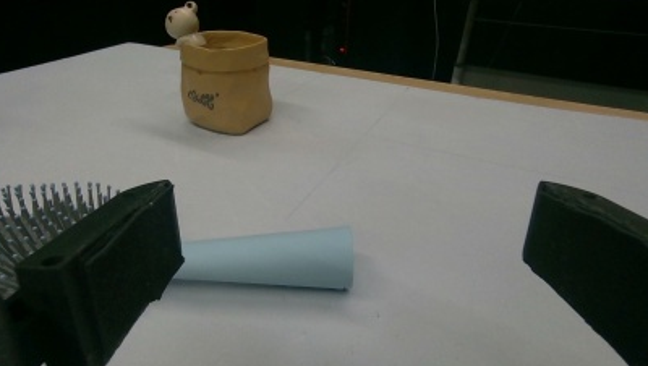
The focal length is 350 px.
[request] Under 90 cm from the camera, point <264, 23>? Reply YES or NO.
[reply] NO
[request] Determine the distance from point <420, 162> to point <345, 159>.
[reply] Somewhere around 6.0 cm.
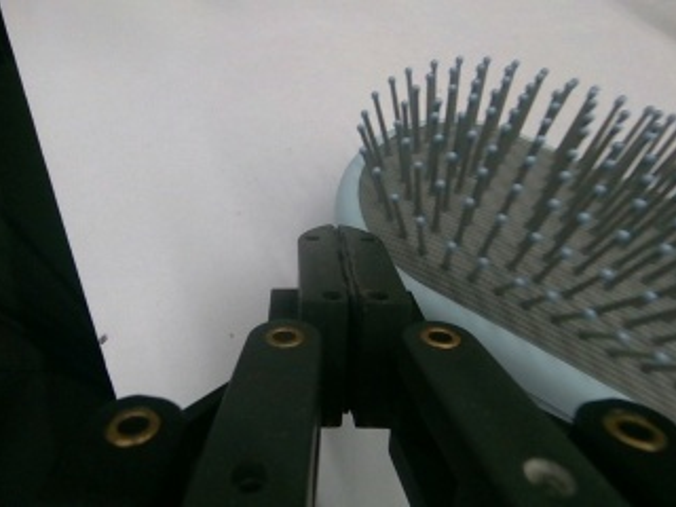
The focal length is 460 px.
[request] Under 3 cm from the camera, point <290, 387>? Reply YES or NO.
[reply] NO
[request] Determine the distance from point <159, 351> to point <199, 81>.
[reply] Somewhere around 10.1 cm.
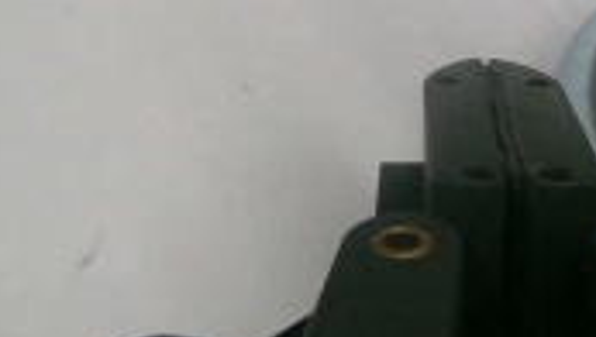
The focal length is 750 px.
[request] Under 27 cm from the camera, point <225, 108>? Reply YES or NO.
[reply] YES
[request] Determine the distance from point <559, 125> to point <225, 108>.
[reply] Somewhere around 7.0 cm.
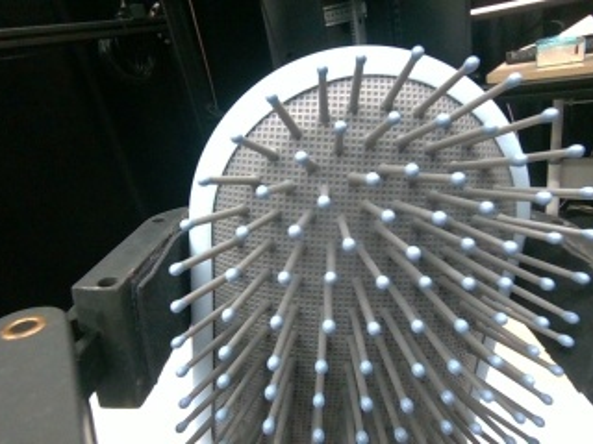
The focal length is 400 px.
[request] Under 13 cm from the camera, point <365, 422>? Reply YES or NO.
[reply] YES
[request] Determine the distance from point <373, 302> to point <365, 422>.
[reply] Somewhere around 2.8 cm.
